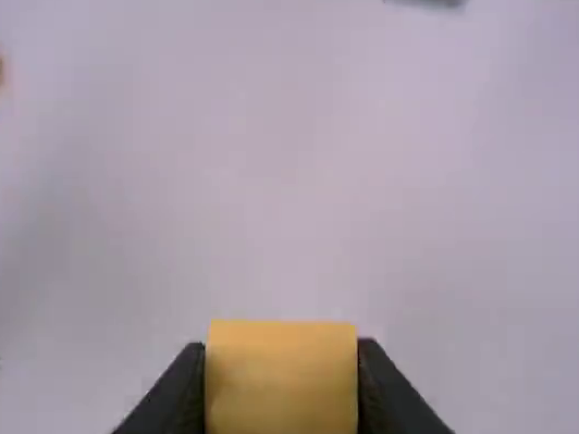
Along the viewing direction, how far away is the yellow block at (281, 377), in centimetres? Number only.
8.4
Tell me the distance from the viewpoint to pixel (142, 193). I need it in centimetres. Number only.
34.4
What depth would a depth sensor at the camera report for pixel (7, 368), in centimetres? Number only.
33.6
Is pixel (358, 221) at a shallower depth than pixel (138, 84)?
Yes
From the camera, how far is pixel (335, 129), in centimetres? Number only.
31.5
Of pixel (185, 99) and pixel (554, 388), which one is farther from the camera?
pixel (185, 99)
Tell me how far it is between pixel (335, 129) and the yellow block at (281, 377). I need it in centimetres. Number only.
25.2
